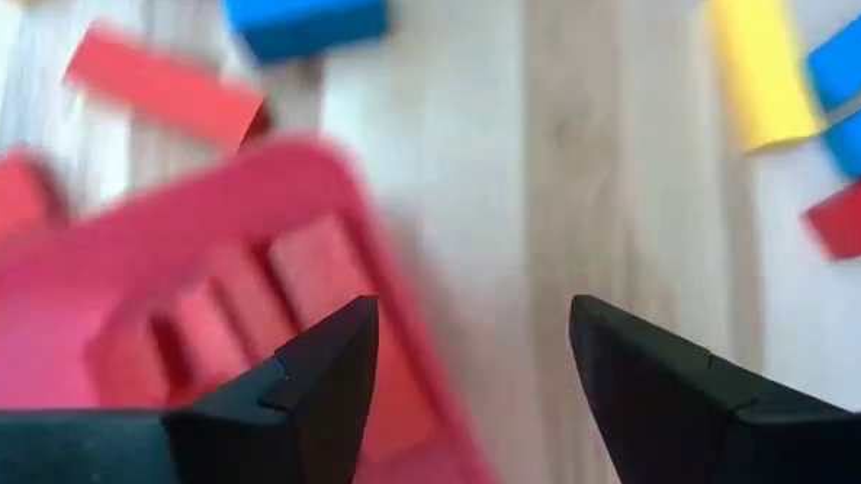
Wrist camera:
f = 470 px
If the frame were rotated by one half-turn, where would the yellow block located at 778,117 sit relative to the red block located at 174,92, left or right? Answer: left
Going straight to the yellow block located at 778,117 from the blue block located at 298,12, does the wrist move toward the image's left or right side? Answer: right
